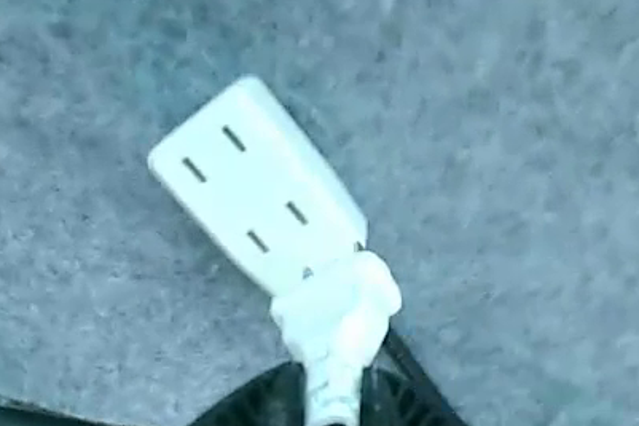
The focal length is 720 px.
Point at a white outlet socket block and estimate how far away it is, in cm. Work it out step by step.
Pixel: (239, 163)
Edges: (211, 236), (314, 150)
Apparent size = sqrt((314 - 211)^2 + (236 - 150)^2) = 134 px
Actual size: about 3.1 cm
Depth = focal length * actual size / apparent size = 720 * 3.1 / 134 = 16.7 cm
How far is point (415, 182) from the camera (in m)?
0.18
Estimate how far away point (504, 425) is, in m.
0.20
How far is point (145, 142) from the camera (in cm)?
17.9
